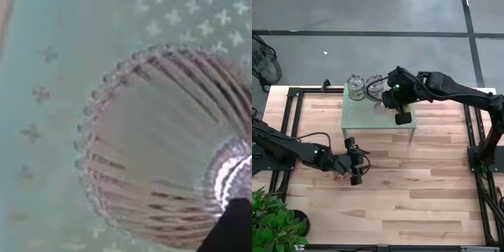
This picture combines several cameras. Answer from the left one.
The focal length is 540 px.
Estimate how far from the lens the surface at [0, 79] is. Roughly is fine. That's 0.22m.
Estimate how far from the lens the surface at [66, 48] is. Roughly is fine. That's 0.23m.
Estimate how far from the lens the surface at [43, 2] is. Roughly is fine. That's 0.23m.
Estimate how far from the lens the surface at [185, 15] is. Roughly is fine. That's 0.24m.
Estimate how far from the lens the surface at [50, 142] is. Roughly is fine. That's 0.22m.
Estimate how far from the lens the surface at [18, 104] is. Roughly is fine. That's 0.22m.
